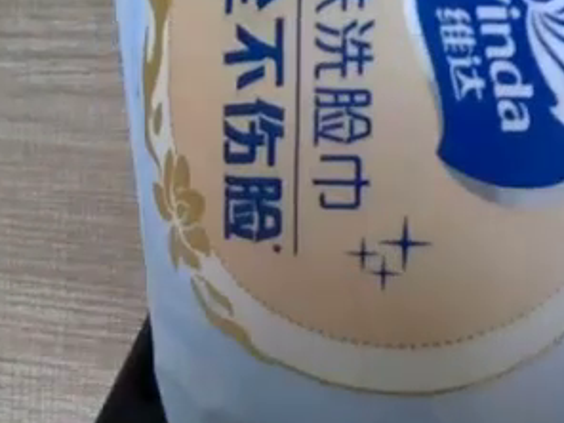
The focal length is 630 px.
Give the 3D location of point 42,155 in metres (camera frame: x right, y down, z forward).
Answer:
(-0.062, -0.015, 0.167)

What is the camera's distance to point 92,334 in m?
0.17

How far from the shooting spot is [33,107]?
0.17m

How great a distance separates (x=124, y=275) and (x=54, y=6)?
71mm

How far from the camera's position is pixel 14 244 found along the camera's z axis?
170mm

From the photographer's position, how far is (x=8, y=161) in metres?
0.17

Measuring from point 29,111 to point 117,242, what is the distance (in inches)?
1.63

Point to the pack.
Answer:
(408, 185)

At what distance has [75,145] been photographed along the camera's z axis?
0.544ft

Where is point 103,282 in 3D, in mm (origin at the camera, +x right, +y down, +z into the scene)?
(-47, 19, 166)

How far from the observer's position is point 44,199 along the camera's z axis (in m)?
0.17

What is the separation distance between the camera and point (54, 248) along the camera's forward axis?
16.8cm

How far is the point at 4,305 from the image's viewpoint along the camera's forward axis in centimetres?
17.1

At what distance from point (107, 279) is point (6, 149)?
1.71 inches

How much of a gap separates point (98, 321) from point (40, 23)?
0.08 m
